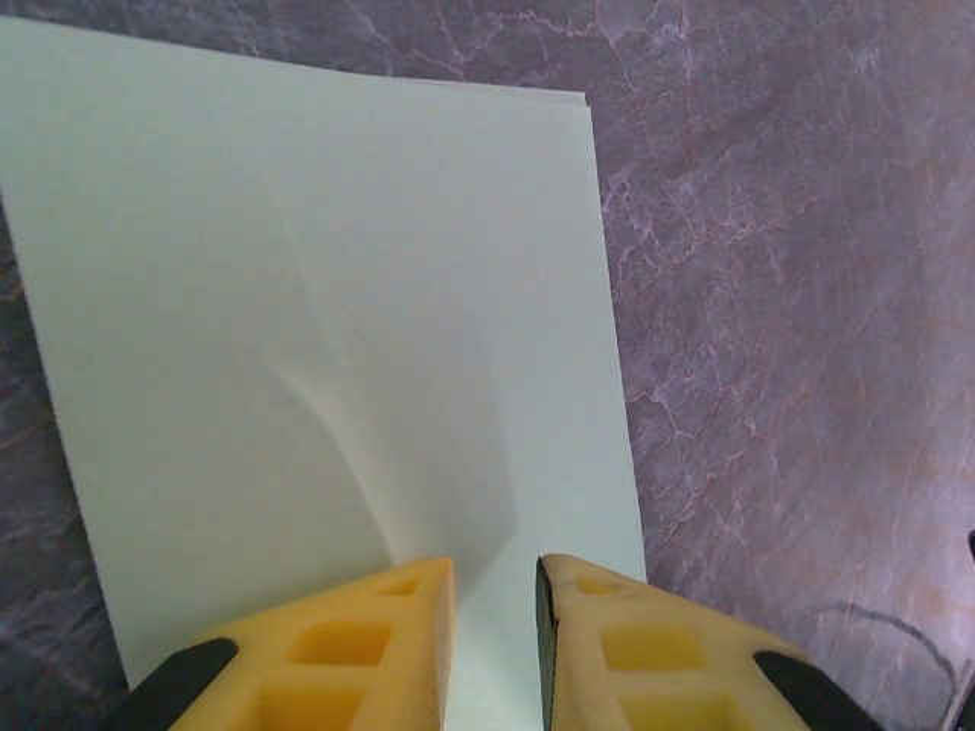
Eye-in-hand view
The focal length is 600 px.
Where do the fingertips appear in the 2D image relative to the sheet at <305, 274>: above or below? Below.
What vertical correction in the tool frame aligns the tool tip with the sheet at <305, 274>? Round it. Up: 0.05 meters.
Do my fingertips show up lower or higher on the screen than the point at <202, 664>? Higher.
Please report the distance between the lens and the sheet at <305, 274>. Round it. 0.08 meters.
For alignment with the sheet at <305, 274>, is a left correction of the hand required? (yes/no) Yes.
